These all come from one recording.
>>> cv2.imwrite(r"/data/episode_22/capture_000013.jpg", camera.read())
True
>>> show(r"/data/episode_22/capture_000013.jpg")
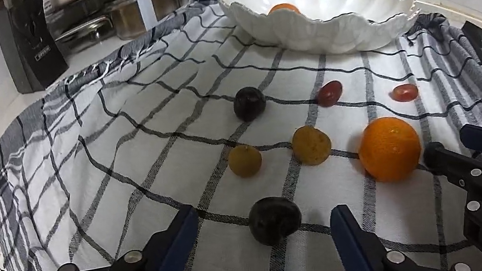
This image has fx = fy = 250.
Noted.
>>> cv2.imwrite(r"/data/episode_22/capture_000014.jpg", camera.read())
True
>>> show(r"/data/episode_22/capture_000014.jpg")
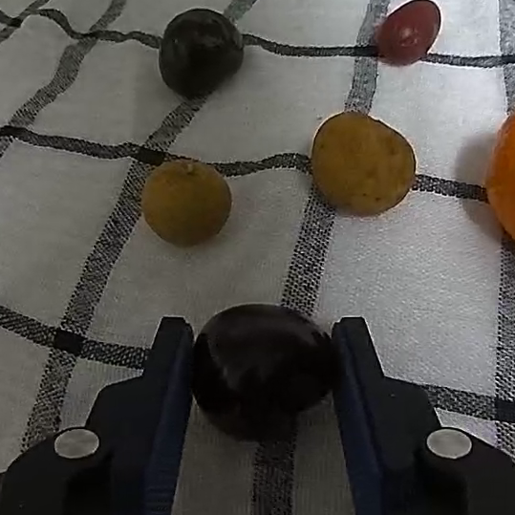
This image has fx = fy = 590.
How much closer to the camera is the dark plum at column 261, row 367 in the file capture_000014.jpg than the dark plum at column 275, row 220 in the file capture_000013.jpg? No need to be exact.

2 cm

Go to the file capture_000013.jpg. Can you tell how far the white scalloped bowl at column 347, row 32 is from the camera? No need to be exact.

~22 cm

